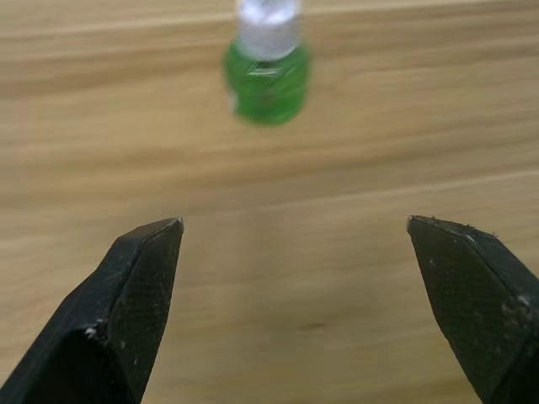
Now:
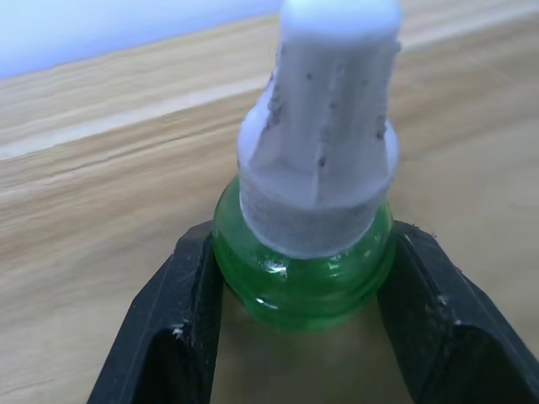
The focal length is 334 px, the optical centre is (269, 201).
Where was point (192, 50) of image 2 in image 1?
out of view
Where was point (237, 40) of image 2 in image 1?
out of view
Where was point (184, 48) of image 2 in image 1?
out of view
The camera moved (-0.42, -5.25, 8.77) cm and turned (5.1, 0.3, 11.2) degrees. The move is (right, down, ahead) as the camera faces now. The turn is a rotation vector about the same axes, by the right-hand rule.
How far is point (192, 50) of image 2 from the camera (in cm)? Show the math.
In image 1: out of view, so can't triangulate
Depth ≈ 16.8 cm
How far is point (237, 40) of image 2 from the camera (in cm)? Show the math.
In image 1: out of view, so can't triangulate
Depth ≈ 17.2 cm
